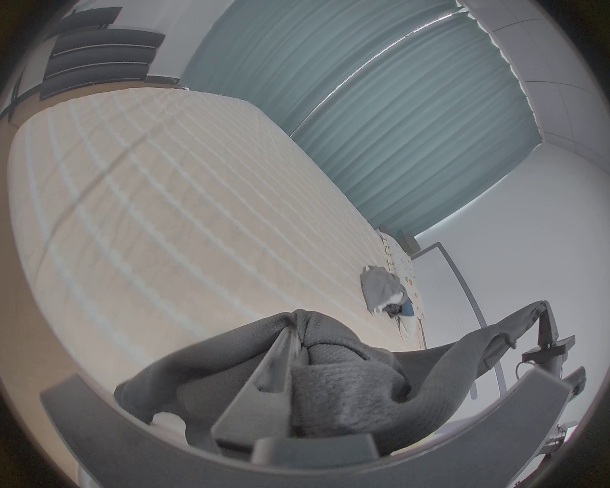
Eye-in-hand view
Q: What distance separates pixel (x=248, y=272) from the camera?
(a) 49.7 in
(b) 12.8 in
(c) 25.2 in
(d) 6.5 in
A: (b) 12.8 in
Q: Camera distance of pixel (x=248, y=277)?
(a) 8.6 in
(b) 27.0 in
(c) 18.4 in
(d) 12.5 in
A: (d) 12.5 in
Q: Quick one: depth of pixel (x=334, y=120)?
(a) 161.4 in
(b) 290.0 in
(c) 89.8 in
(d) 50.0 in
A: (d) 50.0 in
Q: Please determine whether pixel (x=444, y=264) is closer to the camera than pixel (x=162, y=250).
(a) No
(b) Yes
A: (a) No
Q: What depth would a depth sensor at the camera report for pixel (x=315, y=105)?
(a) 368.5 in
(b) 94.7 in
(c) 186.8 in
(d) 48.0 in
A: (d) 48.0 in
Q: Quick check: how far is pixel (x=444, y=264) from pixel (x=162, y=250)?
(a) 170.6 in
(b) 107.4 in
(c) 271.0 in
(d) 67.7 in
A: (d) 67.7 in
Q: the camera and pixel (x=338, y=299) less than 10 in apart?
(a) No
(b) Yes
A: (a) No
